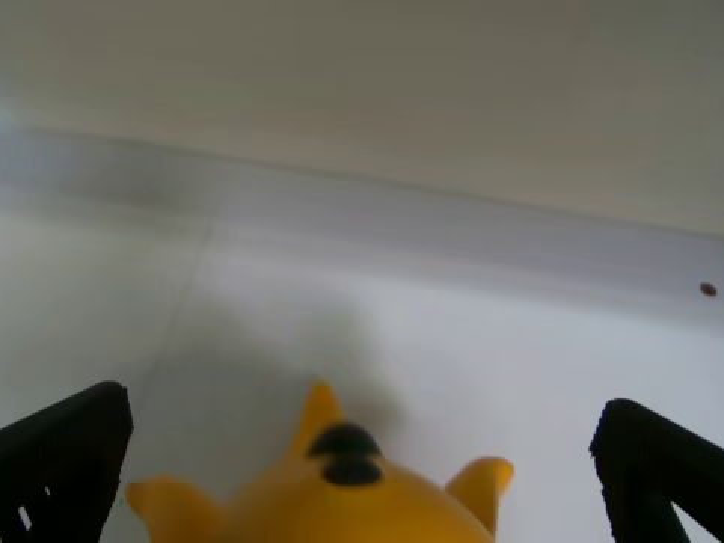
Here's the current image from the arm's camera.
What's the depth of point <441, 344> in this frame in cm? No need to be exact. Answer in a sentence.
It's about 22 cm away.
Is it more than 9 cm from the camera to point <163, 349>? Reply YES or NO.
YES
i need the depth for point <207, 257>
In cm, please. No need to be exact. Answer in a sentence.
The camera is 23 cm from point <207, 257>.
Depth to point <551, 101>, please. In cm, please. No need to be exact. Answer in a sentence.
That's 21 cm.
